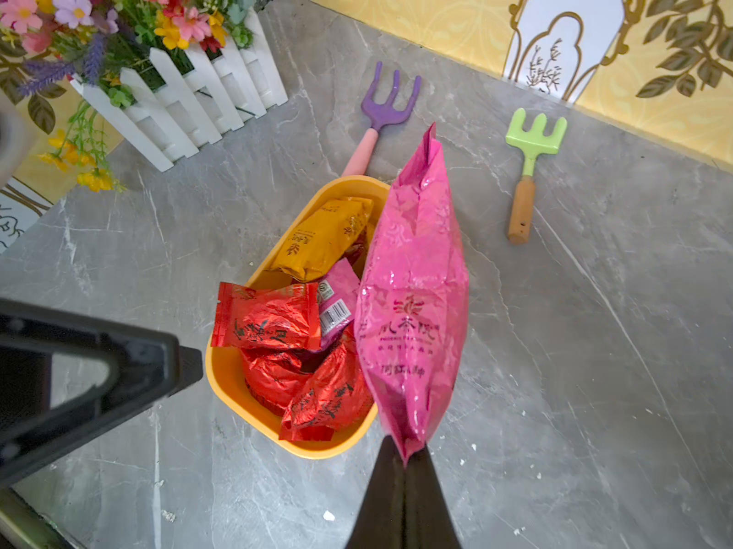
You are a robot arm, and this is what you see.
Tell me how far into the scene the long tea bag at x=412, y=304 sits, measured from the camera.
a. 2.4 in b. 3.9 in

b

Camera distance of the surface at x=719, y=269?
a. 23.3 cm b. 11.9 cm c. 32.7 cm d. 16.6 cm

c

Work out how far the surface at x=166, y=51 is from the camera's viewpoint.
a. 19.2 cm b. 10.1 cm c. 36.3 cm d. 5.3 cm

c

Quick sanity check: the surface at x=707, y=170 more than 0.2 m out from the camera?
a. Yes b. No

a

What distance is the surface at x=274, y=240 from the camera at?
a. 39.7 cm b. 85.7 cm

a

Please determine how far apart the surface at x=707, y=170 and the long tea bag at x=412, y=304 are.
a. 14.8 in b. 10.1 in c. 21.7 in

c

